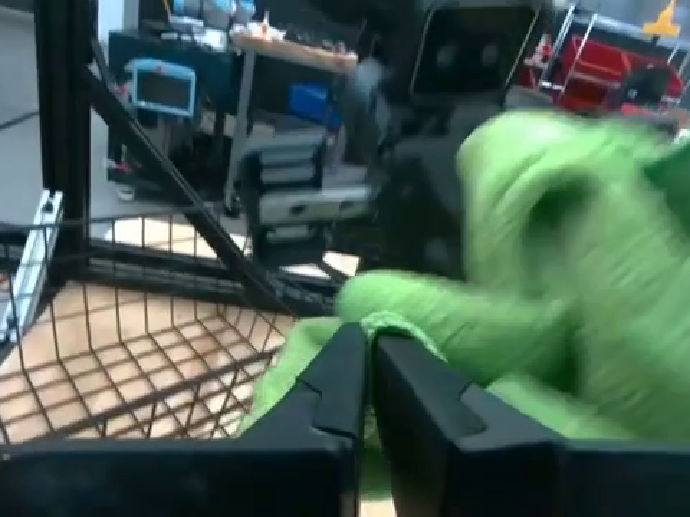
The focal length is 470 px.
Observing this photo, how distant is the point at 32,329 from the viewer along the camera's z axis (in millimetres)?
425

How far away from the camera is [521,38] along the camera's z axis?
0.190m

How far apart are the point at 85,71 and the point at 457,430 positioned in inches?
18.28

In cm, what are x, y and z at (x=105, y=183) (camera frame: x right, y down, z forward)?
(-130.1, -41.0, 246.4)

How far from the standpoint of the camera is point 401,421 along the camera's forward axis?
7.9cm

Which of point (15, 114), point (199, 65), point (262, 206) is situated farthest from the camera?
point (15, 114)

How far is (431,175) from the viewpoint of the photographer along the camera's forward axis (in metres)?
0.182

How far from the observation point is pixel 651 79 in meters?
3.719

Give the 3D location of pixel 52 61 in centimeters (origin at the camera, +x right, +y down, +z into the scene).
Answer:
(-25.6, -17.3, 39.4)

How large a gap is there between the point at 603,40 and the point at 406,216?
4.753 m

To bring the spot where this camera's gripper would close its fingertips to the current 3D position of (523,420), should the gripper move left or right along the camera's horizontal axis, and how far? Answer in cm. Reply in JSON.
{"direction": "right", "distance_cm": 1.9}

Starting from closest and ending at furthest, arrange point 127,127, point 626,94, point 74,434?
1. point 74,434
2. point 127,127
3. point 626,94

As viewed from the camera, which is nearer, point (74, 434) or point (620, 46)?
point (74, 434)

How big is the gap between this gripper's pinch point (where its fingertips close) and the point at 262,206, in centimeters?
10.1

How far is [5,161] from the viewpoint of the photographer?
2.518 meters

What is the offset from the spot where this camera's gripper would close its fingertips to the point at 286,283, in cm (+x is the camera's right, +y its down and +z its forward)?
(-7.8, 1.2, 45.9)

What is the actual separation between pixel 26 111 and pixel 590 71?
4343mm

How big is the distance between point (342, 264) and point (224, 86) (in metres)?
1.933

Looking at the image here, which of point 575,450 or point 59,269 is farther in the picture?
point 59,269

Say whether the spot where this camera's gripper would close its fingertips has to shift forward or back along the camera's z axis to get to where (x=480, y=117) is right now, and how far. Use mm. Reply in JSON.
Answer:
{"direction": "forward", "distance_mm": 87}

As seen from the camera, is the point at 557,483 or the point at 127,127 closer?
the point at 557,483

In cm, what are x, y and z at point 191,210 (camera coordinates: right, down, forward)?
(-15.6, -4.9, 46.5)

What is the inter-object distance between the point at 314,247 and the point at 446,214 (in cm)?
5.9

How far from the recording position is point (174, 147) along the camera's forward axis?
2516 millimetres

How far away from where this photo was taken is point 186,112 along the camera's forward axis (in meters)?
2.174

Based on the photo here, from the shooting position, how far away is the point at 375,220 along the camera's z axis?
0.660 ft

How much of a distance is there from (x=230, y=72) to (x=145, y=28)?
460 mm
